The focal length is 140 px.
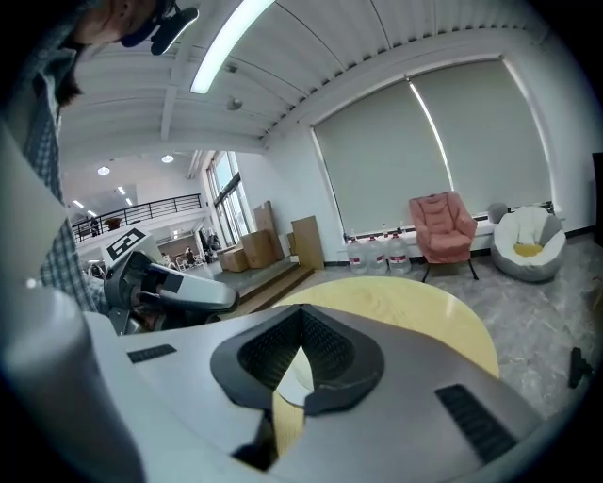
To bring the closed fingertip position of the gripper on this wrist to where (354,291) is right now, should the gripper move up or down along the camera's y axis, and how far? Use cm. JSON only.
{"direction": "down", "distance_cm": 12.6}

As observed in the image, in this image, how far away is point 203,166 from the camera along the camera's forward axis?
5714mm

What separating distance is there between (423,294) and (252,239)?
273.4cm

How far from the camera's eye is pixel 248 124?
81.26 inches

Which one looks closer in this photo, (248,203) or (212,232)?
(248,203)

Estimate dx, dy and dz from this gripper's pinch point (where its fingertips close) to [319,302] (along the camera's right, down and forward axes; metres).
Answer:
(0.065, 0.156, 0.324)

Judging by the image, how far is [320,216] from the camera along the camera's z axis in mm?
2440

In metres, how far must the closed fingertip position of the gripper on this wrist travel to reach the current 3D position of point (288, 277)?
2.347

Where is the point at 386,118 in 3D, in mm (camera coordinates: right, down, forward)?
(1170, -1630, 1453)

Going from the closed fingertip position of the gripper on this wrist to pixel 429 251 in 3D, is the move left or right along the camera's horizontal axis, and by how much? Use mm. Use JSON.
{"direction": "right", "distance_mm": 1240}

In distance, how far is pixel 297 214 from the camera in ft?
8.988

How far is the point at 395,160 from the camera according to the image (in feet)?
5.196

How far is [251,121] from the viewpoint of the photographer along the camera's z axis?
79.26 inches

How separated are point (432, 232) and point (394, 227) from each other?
60.0cm

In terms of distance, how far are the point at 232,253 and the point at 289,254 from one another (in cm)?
121.9

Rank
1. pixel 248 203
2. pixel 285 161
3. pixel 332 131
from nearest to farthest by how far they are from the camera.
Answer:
pixel 332 131 < pixel 285 161 < pixel 248 203

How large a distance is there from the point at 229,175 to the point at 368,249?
5118mm

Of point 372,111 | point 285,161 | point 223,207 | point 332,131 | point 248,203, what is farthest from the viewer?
point 223,207

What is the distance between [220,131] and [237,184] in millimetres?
2511

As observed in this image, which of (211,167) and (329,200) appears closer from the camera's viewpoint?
(329,200)

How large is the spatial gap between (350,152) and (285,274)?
7.511ft

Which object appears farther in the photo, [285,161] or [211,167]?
[211,167]

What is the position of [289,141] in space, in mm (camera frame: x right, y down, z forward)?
(-225, -1803, 2392)

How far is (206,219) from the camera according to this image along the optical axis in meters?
6.761

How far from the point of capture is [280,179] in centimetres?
277.2

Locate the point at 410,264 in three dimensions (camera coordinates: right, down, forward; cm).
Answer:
(138.4, 35.4, 154.8)

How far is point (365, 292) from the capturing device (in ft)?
1.354
